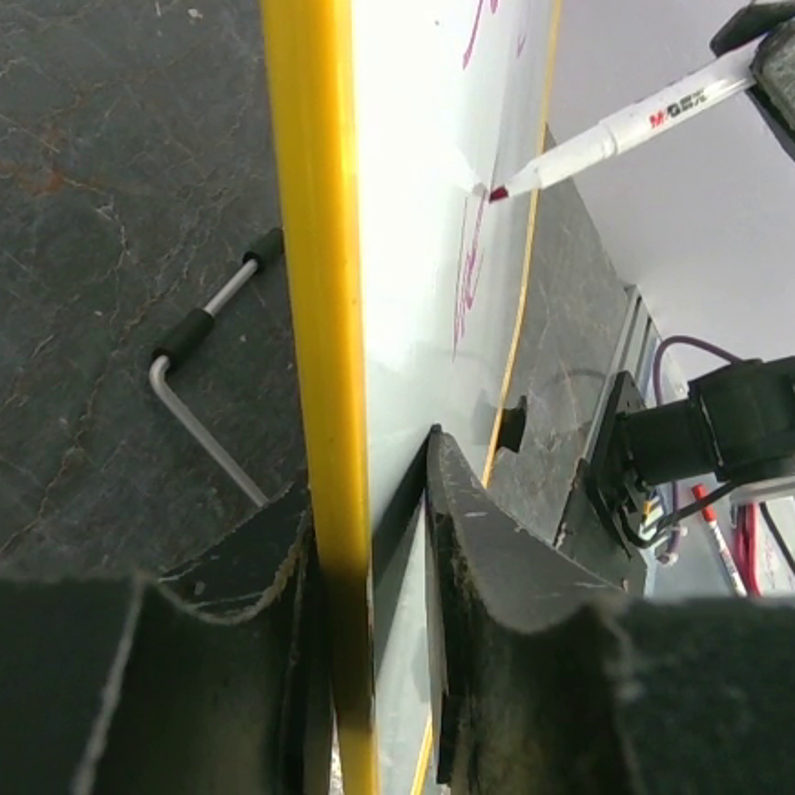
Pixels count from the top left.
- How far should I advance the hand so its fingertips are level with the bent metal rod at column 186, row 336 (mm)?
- roughly 90mm
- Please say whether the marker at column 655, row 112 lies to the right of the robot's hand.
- yes
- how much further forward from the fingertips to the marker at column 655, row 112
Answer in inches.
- roughly 3.2in
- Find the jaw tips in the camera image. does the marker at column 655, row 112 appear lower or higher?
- higher
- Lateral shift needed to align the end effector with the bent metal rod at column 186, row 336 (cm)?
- 7.1cm left
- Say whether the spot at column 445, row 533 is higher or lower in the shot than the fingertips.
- lower
